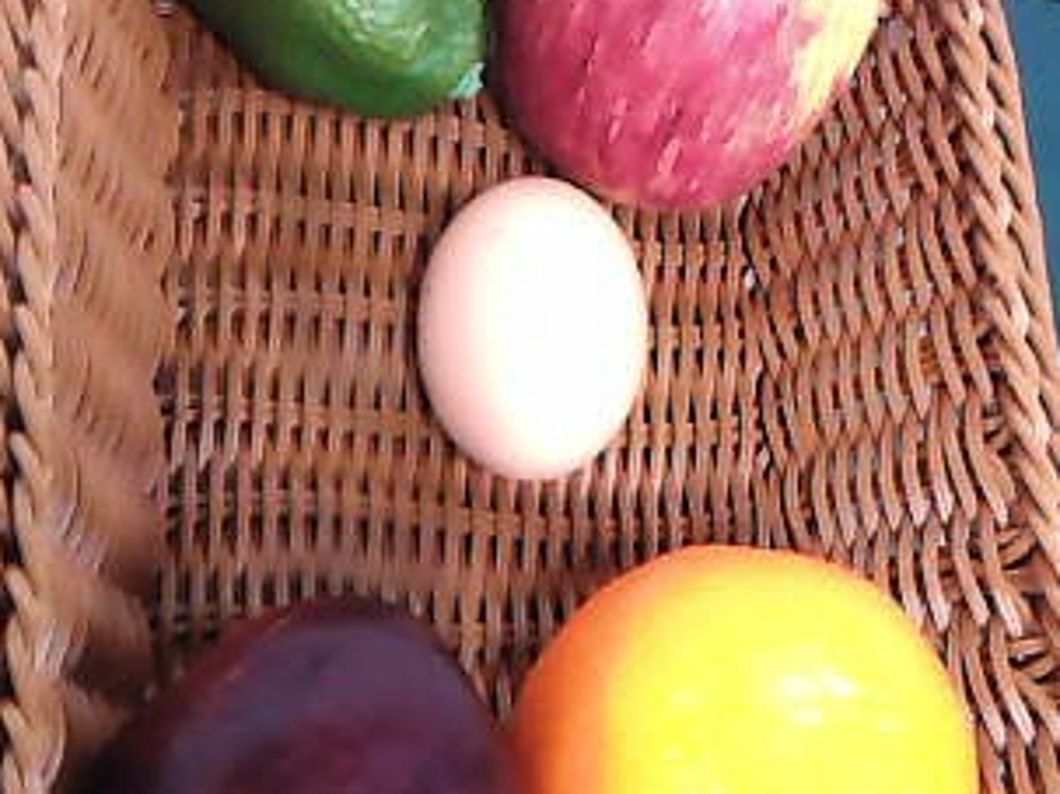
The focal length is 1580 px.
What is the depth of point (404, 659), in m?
0.242
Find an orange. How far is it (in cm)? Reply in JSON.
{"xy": [743, 732], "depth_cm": 25.1}
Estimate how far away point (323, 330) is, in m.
0.320
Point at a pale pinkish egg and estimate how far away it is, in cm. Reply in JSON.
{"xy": [533, 295], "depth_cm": 29.1}
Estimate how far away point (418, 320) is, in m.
0.329
